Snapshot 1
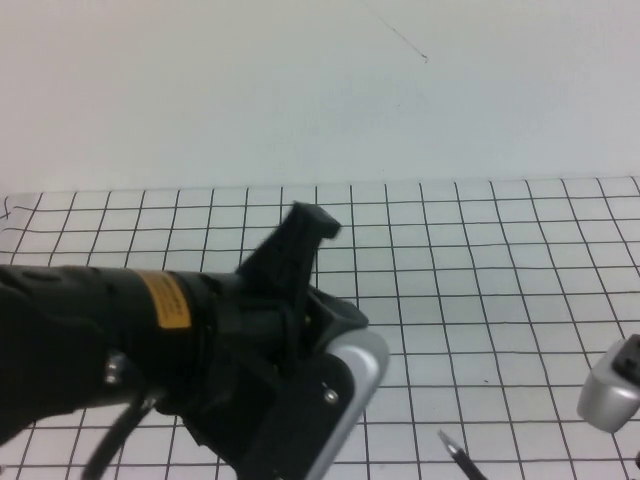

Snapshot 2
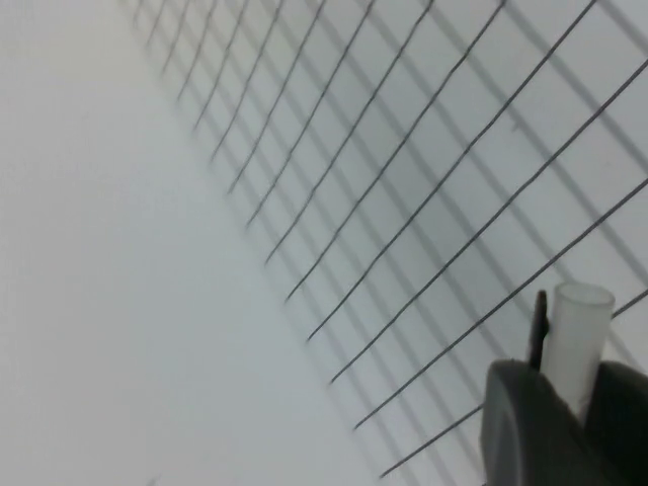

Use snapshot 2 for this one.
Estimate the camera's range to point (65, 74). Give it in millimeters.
620 mm
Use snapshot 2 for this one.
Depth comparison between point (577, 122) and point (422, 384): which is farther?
Point (422, 384)
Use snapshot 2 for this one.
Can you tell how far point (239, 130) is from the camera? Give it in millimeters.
656 mm
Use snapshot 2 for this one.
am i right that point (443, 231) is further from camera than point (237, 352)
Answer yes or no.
No
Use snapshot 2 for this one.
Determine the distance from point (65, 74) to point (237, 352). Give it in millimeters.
332 mm
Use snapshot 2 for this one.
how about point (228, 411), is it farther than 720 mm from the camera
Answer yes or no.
No
